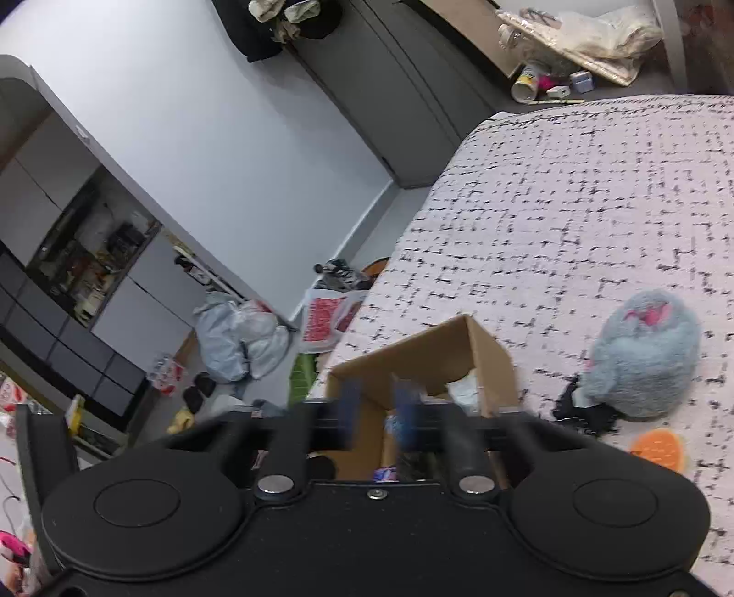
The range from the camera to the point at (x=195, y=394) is 1612 mm.
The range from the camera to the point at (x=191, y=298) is 2156 mm.
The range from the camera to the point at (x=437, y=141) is 1337 mm.
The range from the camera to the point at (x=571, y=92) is 562 mm.
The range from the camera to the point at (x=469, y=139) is 613 mm.
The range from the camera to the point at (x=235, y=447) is 70 mm.
